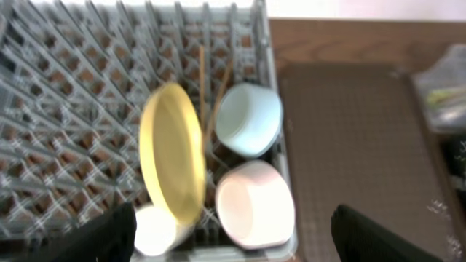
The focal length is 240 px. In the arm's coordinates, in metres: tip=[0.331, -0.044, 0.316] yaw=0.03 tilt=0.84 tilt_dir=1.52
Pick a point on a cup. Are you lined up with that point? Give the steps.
Cup: at (255, 204)
Spot straight below the gripper: (217, 221)
Offset right in the image ≈ 0.043 m
Offset up in the image ≈ 0.020 m
Image right, in the arm's axes = (cos(yaw), sin(yaw)) = (cos(0.03), sin(0.03)) = (1.000, 0.030)
Image up, in the arm's axes = (-sin(yaw), cos(yaw)) = (-0.030, 1.000)
Move = offset right × image right + offset up × image up = 0.043 × (1.000, 0.030) + 0.020 × (-0.030, 1.000) = (0.042, 0.021) m
Goal = tip + move = (0.331, -0.044) + (0.042, 0.021) = (0.373, -0.023) m
Length of the move = √(0.042² + 0.021²) = 0.047 m
Lined up (within 0.02 m)? 0.047 ≥ 0.02, so no
